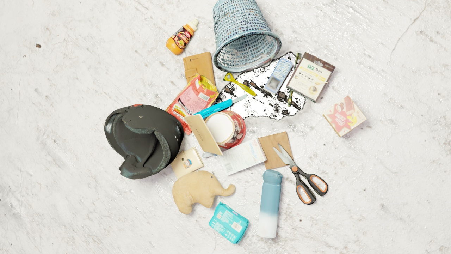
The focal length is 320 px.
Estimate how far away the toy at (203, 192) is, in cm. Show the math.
Edge pixels: (174, 202), (234, 185)
Physical size parallel to the image plane ≈ 22.0 cm
Size in pixels = √((234 - 174)² + (202 - 185)²) = 62 px
Distance from the camera = focal length · physical size / size in pixels = 320 · 22.0 / 62 = 113.5 cm
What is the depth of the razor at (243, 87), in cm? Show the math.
Edge pixels: (223, 77), (256, 94)
Physical size parallel to the image plane ≈ 12.9 cm
Size in pixels = √((256 - 223)² + (94 - 77)²) = 37 px
Distance from the camera = focal length · physical size / size in pixels = 320 · 12.9 / 37 = 111.6 cm
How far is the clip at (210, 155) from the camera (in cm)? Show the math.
Edge pixels: (201, 155), (217, 155)
Physical size parallel to the image plane ≈ 5.7 cm
Size in pixels = 217 - 201 = 16 px
Distance from the camera = focal length · physical size / size in pixels = 320 · 5.7 / 16 = 114.0 cm
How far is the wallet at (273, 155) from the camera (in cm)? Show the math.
Edge pixels: (272, 134), (280, 167)
Physical size parallel to the image plane ≈ 11.4 cm
Size in pixels = √((280 - 272)² + (167 - 134)²) = 34 px
Distance from the camera = focal length · physical size / size in pixels = 320 · 11.4 / 34 = 107.3 cm
